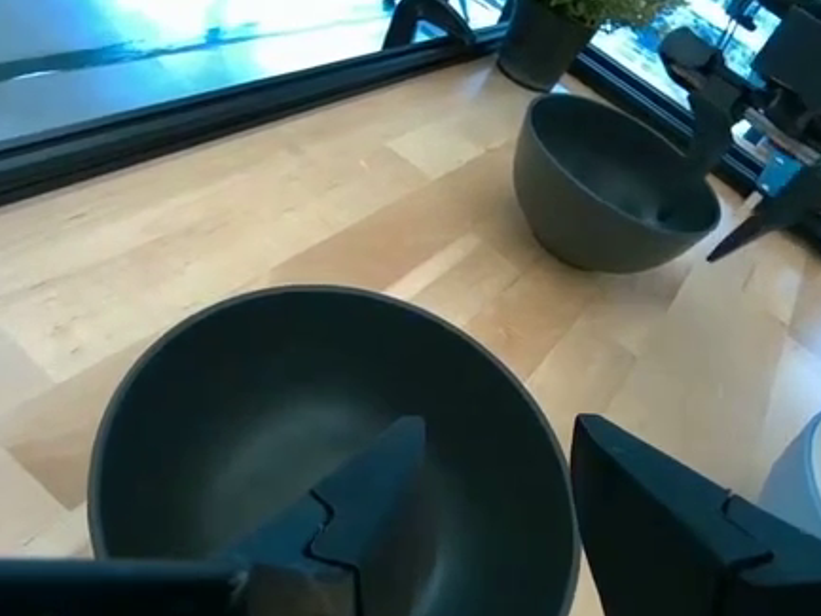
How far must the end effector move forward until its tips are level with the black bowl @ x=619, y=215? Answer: 275 mm
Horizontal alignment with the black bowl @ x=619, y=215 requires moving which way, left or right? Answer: Right
